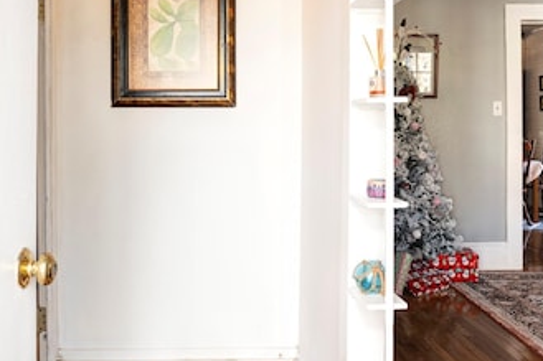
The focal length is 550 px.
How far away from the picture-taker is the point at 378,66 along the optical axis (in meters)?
1.79

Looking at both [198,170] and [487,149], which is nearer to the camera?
[198,170]

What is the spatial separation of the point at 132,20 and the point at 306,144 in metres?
1.11

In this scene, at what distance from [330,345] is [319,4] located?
1.39 metres

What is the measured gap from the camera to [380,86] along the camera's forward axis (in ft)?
5.58

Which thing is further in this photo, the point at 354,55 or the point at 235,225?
the point at 235,225

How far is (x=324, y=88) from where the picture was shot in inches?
88.6

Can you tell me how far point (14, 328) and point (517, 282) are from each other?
435 cm

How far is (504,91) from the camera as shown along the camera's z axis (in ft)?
15.9

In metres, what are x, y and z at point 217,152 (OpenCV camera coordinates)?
(-0.29, -0.15, 2.87)

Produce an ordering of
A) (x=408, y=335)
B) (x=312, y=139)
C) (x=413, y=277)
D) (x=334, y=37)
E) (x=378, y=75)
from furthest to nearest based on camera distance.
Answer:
(x=413, y=277), (x=408, y=335), (x=312, y=139), (x=334, y=37), (x=378, y=75)

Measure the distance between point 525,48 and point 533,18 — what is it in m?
4.52

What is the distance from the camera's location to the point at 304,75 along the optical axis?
9.01 feet

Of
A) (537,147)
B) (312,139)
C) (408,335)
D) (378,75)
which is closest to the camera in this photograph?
(378,75)

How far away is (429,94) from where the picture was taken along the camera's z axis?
4774 mm

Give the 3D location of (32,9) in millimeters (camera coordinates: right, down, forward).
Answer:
(-454, -325, 978)

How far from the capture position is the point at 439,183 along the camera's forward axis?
14.0ft

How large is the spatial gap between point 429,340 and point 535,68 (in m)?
6.76

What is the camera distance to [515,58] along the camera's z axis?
4.80m

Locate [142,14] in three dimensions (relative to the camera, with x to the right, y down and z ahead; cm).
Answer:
(-67, -87, 275)

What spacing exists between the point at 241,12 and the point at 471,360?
7.17 feet

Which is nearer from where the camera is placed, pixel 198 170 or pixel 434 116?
pixel 198 170

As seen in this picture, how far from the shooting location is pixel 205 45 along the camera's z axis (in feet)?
9.16
